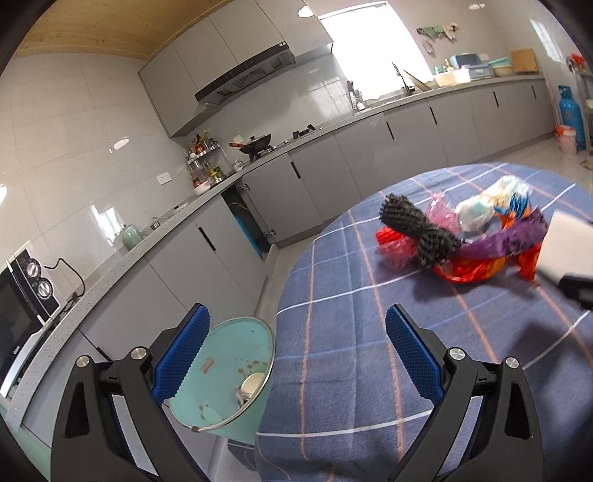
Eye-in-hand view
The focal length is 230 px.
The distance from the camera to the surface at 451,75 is 1260 millimeters.
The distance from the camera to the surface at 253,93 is 1930 millimeters.
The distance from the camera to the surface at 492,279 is 187 millimeters.
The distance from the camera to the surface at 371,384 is 168 millimeters.
